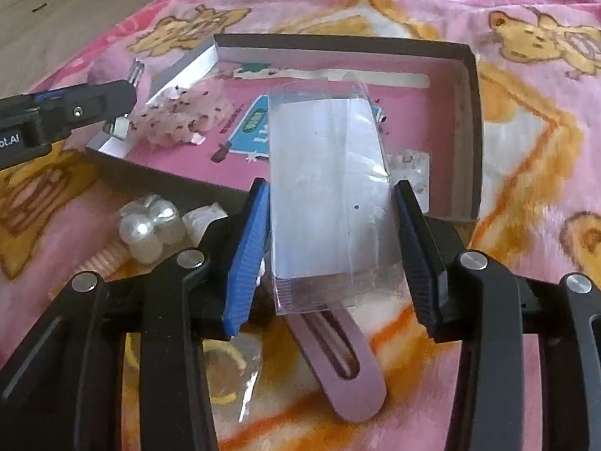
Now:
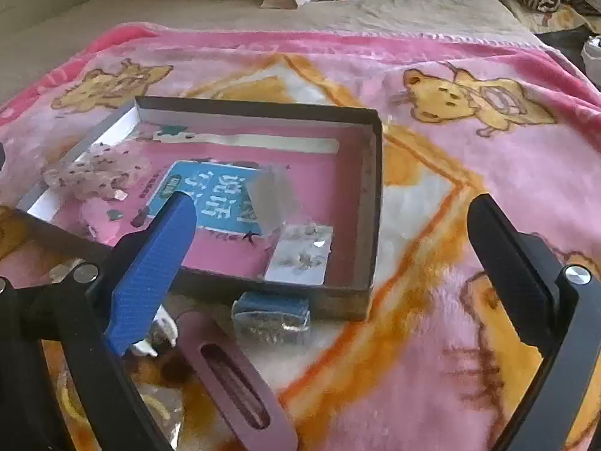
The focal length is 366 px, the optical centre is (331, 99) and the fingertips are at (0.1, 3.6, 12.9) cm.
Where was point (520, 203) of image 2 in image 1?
out of view
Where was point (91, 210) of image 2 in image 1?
[166, 151]
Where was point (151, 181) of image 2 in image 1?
[233, 117]
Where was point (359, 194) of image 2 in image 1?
[454, 128]
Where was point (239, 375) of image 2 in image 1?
[329, 319]
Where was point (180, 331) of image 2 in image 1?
[268, 269]
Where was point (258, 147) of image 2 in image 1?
[346, 81]
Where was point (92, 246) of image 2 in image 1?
[167, 179]
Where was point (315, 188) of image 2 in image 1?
[408, 120]
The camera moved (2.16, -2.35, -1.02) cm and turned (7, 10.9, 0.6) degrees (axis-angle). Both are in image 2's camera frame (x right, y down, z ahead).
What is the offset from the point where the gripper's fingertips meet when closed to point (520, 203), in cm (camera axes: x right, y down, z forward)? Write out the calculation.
In image 1: out of view, so can't triangulate
Depth ≈ 28.7 cm
Right of the camera ≈ 16.9 cm
Down from the camera ≈ 9.3 cm
Offset = (right, down, depth) − fingertips = (16.9, 9.3, 28.7) − (0.1, 3.6, 12.9) = (16.8, 5.7, 15.8) cm
Between the fingers? no
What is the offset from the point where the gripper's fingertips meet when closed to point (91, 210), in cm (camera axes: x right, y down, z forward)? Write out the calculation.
In image 1: (166, 151)
Lens distortion: too large to triangulate
Depth ≈ 23.4 cm
Right of the camera ≈ -19.0 cm
Down from the camera ≈ 8.8 cm
Offset = (right, down, depth) − fingertips = (-19.0, 8.8, 23.4) − (0.1, 3.6, 12.9) = (-19.1, 5.2, 10.5) cm
Between the fingers? no
